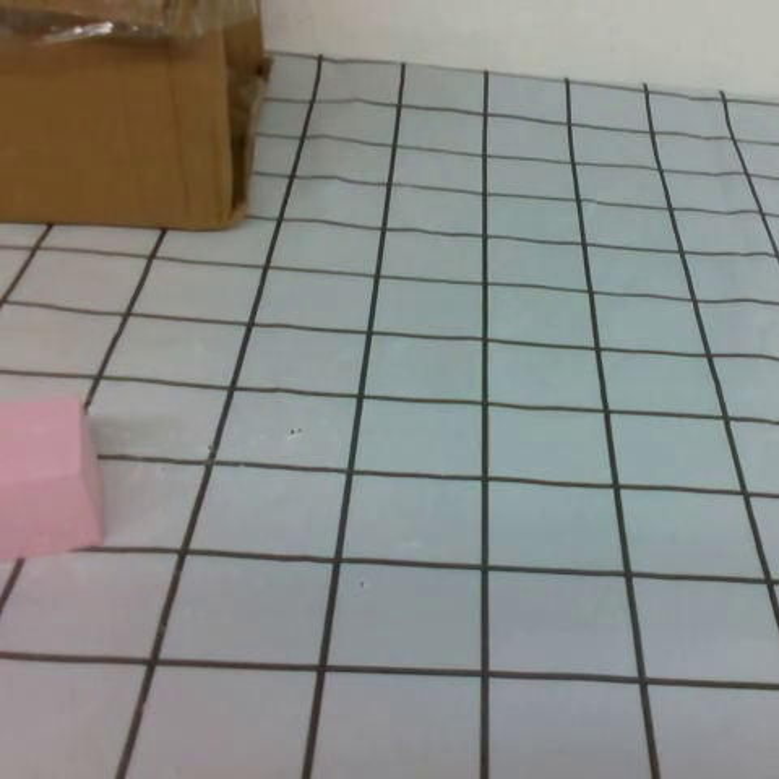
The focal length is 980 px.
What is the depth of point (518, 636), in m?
0.311
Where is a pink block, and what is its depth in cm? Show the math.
Location: (49, 461)
Edges: (42, 401), (52, 551)
Size in the image = √((52 - 42)² + (551 - 401)²) = 150 px
True size ≈ 4.8 cm
Depth = focal length · true size / size in the image = 980 · 4.8 / 150 = 31.4 cm
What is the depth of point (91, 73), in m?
0.386
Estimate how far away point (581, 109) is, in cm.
57.8
